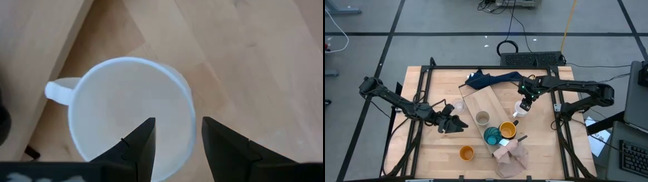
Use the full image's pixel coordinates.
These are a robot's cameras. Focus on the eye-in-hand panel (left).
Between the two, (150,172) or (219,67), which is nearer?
(150,172)

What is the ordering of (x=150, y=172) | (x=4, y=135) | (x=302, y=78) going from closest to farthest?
(x=150, y=172)
(x=4, y=135)
(x=302, y=78)

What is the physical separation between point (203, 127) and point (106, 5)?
0.569 feet

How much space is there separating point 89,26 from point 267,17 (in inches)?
7.40

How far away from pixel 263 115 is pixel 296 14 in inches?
4.02

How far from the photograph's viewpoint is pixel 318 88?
0.177 meters

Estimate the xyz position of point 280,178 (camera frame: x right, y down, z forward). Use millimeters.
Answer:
(30, 22, 45)

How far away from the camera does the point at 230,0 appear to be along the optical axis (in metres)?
0.179

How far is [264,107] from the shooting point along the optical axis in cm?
18.8

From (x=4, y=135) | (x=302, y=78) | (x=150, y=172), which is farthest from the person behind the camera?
(x=302, y=78)

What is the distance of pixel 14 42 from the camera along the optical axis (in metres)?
0.172

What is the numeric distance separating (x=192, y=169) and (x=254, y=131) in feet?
0.266

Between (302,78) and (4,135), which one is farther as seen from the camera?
(302,78)

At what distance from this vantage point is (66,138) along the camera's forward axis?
0.229 metres

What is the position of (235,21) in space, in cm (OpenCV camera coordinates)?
(7.4, -6.9, 18.0)

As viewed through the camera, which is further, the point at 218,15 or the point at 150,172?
the point at 218,15

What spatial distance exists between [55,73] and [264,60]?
0.683ft

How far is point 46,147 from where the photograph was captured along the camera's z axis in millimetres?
236

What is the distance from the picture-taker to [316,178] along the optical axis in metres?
0.036

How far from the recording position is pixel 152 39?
0.195m

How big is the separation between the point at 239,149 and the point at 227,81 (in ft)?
0.441

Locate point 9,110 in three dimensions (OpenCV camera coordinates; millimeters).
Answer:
(-157, 21, 184)

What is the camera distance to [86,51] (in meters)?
0.210
